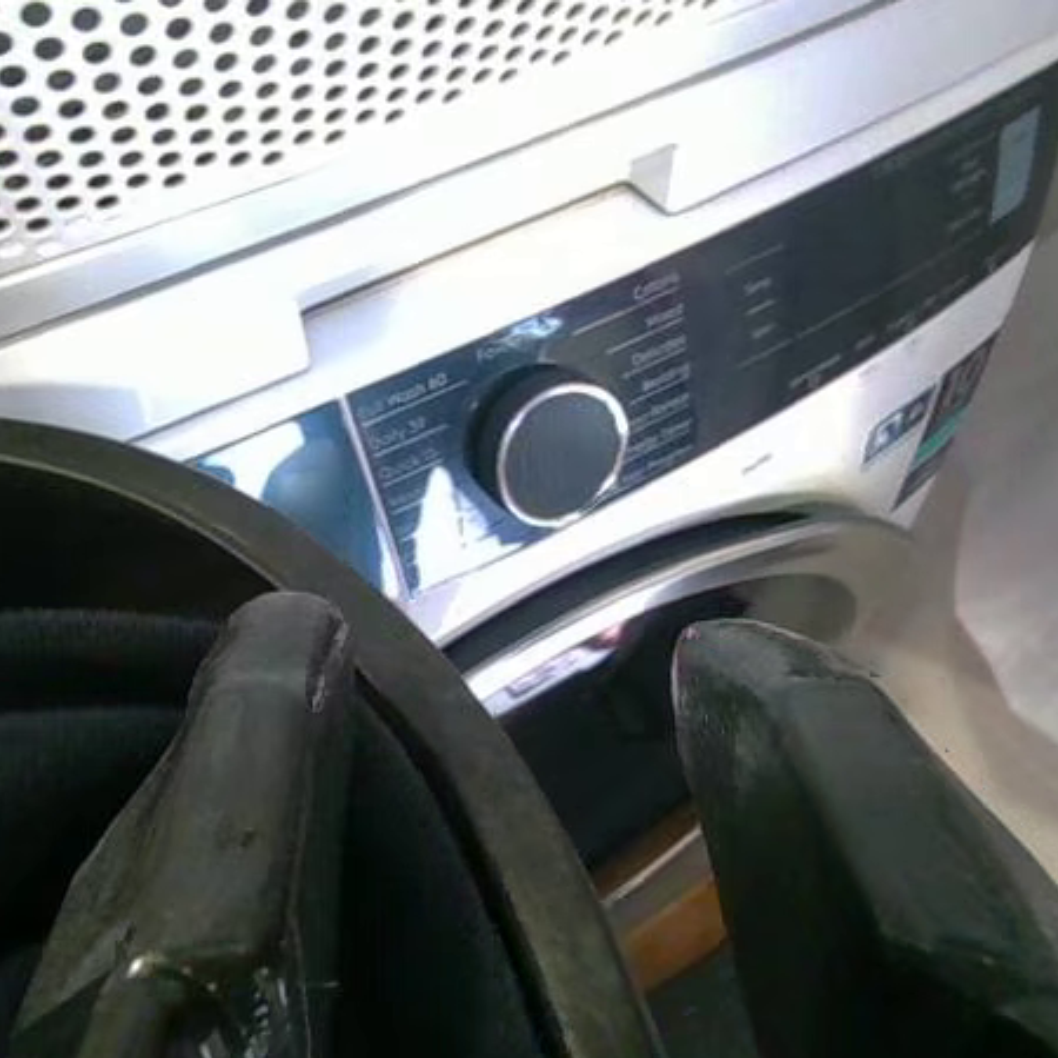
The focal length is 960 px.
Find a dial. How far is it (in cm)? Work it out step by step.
Position in the image: (551, 436)
Edge pixels: (511, 508), (592, 381)
Apparent size = sqrt((592 - 511)**2 + (508 - 381)**2) = 151 px
Real size ~ 5.0 cm
Depth = focal length * real size / apparent size = 960 * 5.0 / 151 = 31.8 cm
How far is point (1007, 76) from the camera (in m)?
0.35
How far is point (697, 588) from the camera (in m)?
0.41
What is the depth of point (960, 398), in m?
0.46
